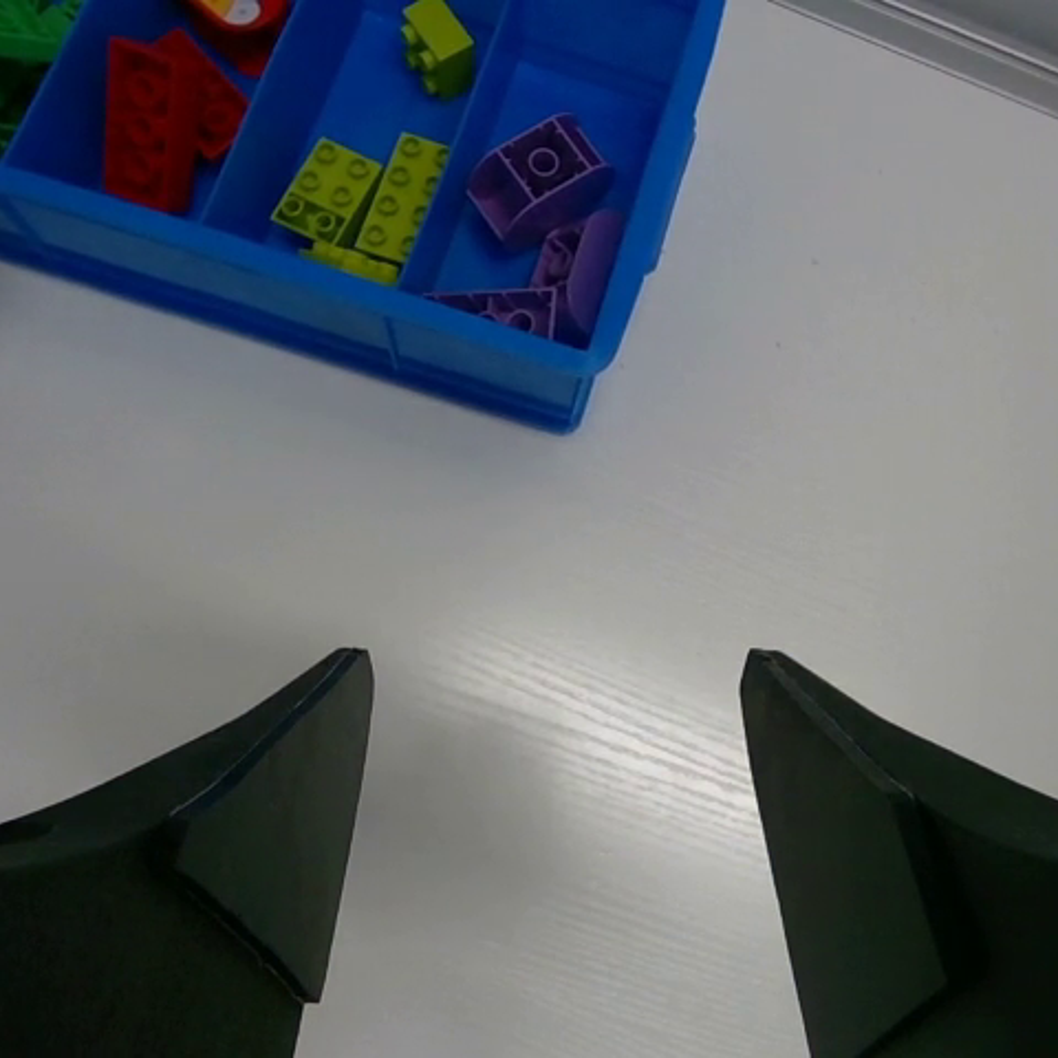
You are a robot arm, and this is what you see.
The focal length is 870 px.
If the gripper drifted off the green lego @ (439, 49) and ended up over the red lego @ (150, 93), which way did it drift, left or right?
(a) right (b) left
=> b
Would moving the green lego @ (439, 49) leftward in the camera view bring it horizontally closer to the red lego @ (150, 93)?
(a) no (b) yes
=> b
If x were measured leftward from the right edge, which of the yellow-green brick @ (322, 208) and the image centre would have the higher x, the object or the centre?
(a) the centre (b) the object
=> b
